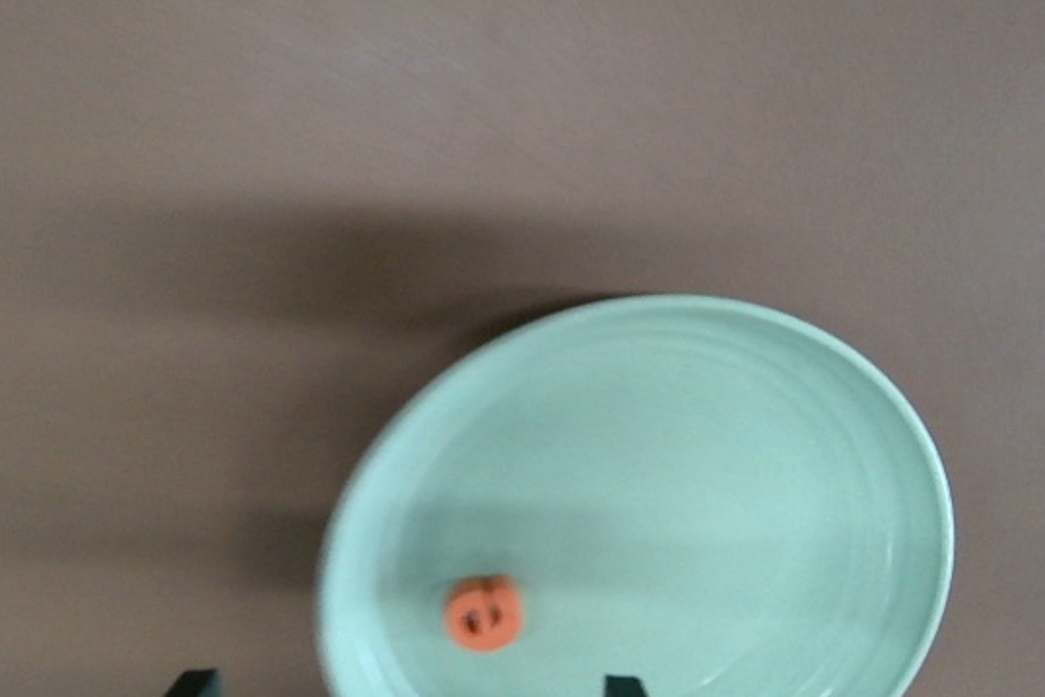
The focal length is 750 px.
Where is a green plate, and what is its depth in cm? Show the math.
Position in the image: (709, 496)
Endpoints: (321, 646), (947, 486)
Size in pixels = √((947 − 321)² + (646 − 486)²) = 646 px
Real size ≈ 19.4 cm
Distance from the camera = focal length × real size ÷ size in pixels = 750 × 19.4 ÷ 646 = 22.5 cm
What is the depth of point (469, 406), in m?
0.22
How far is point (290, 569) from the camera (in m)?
0.25
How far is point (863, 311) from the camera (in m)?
0.23
